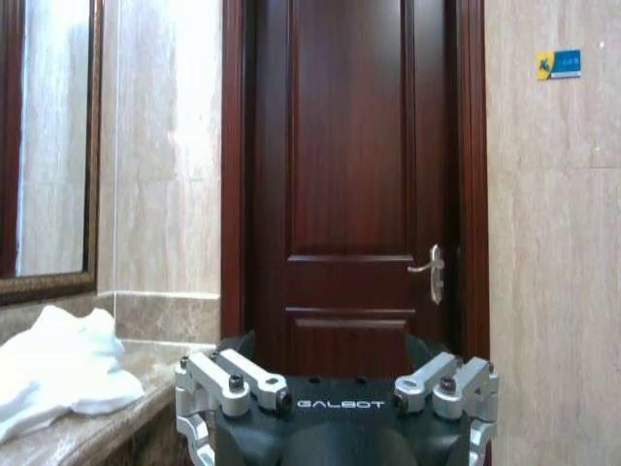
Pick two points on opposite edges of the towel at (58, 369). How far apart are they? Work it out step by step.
True size ≈ 20.3 cm
Edge pixels: (42, 310), (70, 411)
Apparent size = √((70 - 42)² + (411 - 310)²) = 105 px
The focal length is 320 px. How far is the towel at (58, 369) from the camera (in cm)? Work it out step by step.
Distance = focal length · true size / apparent size = 320 · 20.3 / 105 = 61.9 cm
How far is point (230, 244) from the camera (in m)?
1.00
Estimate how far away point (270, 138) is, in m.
1.12
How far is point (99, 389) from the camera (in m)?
0.60
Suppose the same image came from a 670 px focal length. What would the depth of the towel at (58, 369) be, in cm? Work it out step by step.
Distance = focal length · true size / apparent size = 670 · 20.3 / 105 = 129.5 cm
